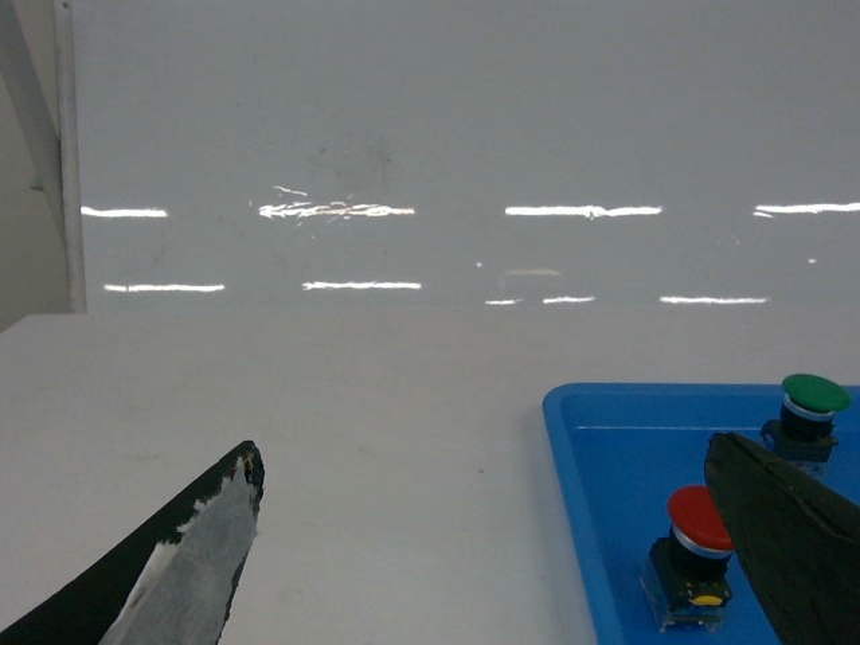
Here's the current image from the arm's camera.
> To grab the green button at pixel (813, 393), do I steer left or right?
right
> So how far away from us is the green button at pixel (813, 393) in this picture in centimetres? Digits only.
35.0
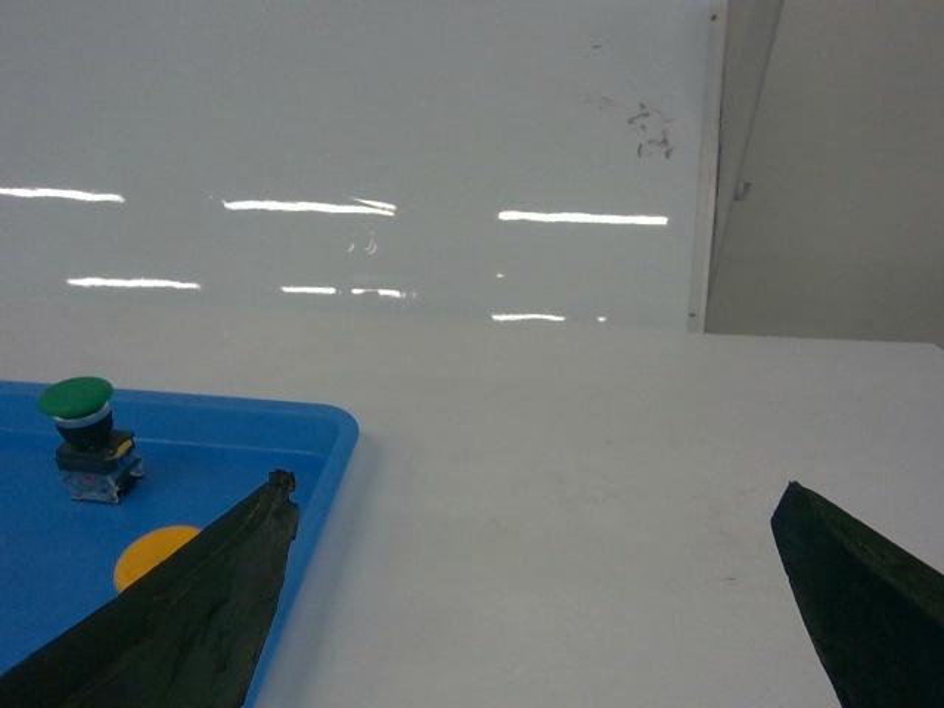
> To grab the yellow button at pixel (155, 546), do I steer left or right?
left
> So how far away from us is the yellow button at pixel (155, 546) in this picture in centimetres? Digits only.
25.6
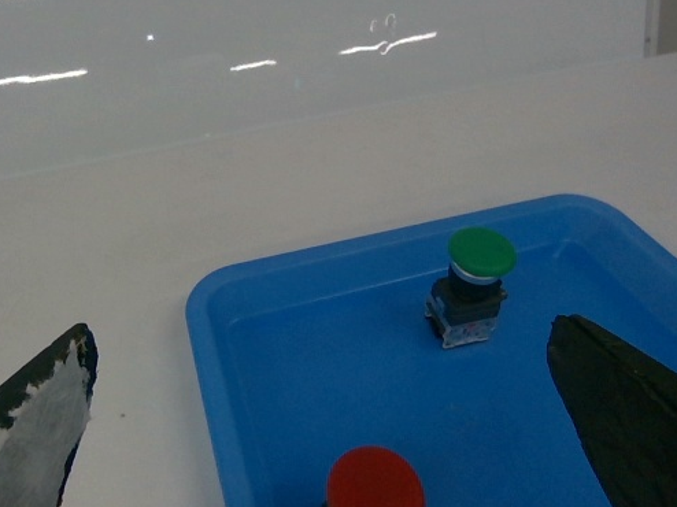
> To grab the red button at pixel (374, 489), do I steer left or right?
right
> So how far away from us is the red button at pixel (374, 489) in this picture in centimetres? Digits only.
21.3
